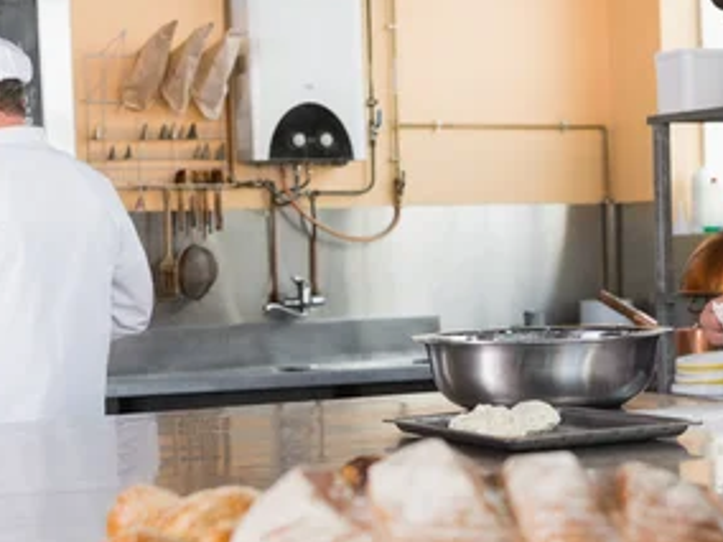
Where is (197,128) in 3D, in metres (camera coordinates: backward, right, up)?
(-6.13, -0.56, 0.49)

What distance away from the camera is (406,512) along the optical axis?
1.09 meters

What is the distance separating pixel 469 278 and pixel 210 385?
173 centimetres

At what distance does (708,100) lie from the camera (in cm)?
549

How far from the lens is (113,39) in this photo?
5.97 meters

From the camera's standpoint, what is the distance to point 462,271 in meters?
6.58

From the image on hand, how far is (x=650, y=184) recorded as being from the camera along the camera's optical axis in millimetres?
6592

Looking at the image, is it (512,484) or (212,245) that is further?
(212,245)

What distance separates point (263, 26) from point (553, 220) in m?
1.45

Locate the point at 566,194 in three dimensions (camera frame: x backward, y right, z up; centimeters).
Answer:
(-679, 79, 29)

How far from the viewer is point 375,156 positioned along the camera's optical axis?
6445 millimetres

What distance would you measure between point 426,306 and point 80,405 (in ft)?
8.37

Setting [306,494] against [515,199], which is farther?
[515,199]

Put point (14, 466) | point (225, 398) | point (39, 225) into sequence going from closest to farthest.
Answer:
point (14, 466)
point (39, 225)
point (225, 398)

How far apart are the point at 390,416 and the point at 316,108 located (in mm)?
3265

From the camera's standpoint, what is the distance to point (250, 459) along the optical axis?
91.1 inches

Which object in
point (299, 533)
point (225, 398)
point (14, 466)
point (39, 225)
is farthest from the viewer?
point (225, 398)

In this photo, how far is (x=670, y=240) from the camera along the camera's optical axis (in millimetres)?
5556

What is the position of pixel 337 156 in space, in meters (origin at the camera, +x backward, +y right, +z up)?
(-6.05, -0.08, 0.39)

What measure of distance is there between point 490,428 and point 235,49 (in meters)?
3.82

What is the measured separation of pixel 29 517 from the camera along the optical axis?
1.82m

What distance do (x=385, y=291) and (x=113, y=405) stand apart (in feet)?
5.48
